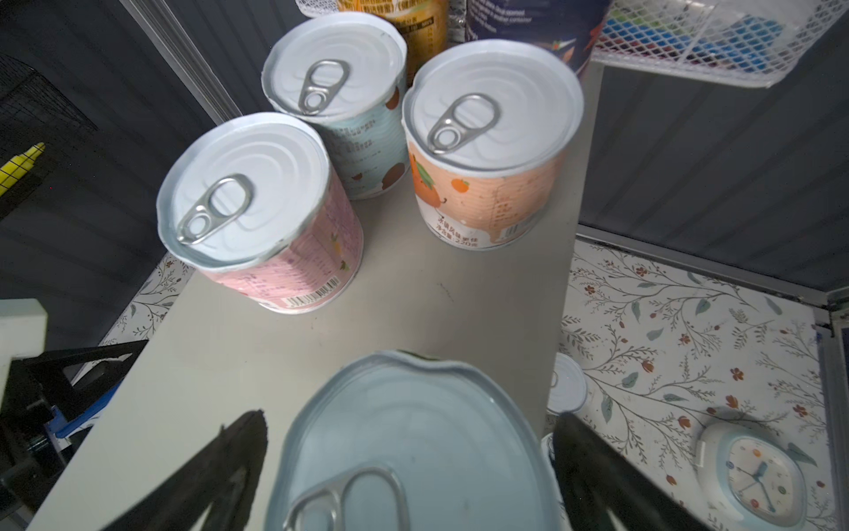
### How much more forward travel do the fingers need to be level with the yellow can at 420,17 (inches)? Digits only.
6.3

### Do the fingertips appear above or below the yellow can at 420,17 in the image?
below

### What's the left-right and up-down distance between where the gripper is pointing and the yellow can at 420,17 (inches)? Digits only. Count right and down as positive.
0.4, -5.1

